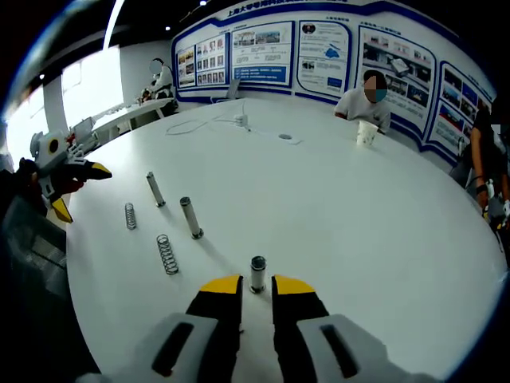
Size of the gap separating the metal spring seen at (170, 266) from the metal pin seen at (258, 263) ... 3.2 inches
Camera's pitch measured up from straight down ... 51°
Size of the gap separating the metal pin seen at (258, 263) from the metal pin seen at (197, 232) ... 3.4 inches
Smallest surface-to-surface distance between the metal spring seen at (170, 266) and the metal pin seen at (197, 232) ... 1.2 inches
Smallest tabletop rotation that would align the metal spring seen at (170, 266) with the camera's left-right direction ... 57°
